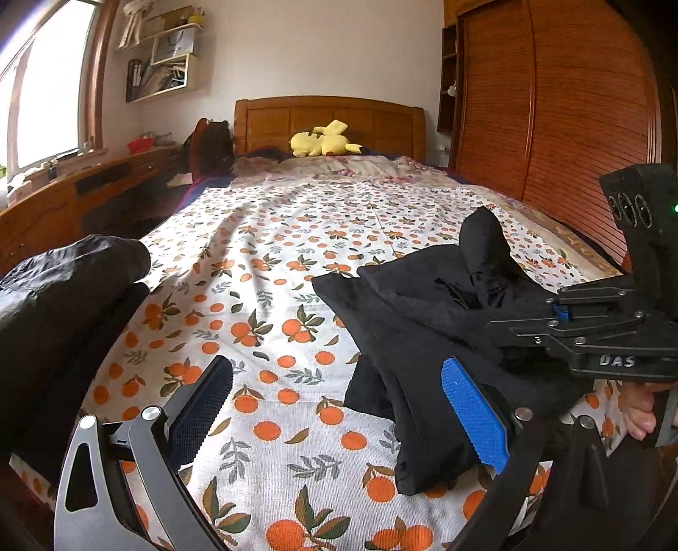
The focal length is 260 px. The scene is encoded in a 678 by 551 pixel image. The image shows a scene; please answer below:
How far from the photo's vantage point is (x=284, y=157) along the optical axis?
159.9cm

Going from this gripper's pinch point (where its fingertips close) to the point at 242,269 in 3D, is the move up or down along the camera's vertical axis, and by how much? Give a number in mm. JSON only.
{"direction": "up", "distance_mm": 62}

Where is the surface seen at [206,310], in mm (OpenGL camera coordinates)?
(-187, -36, -340)

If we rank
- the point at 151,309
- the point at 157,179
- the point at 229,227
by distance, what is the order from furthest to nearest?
the point at 157,179 → the point at 229,227 → the point at 151,309

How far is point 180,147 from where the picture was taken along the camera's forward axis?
1.562 metres

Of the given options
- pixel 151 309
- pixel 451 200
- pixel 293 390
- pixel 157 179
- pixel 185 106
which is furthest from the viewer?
pixel 185 106

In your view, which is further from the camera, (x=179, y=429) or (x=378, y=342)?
(x=378, y=342)

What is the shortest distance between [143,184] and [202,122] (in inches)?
23.07

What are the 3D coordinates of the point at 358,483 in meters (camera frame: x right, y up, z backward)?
(0.015, -0.143, -0.148)

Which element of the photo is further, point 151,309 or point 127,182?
point 127,182

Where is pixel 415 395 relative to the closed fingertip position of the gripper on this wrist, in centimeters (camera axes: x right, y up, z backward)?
(5.7, -4.6, -4.3)

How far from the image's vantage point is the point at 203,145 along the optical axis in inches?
41.59

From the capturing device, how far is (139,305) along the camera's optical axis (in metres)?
0.294

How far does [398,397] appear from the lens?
0.571 ft

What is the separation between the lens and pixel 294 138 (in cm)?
158.1

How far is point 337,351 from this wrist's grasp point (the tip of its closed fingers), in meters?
0.165

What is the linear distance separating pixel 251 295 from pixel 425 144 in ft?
6.866

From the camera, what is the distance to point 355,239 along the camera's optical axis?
58.0 cm

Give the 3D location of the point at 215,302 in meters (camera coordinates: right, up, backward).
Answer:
(-0.180, -0.025, -0.355)

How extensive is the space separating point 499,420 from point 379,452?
0.479 feet

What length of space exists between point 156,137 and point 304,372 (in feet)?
7.738

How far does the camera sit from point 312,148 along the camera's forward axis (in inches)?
62.41

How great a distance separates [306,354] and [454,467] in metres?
0.199

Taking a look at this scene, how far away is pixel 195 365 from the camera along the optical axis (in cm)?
24.5

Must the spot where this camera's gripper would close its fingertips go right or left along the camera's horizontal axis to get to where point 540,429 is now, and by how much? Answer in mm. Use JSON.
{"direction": "right", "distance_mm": 62}

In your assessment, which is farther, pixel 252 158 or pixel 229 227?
pixel 252 158

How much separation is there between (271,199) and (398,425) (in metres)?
0.768
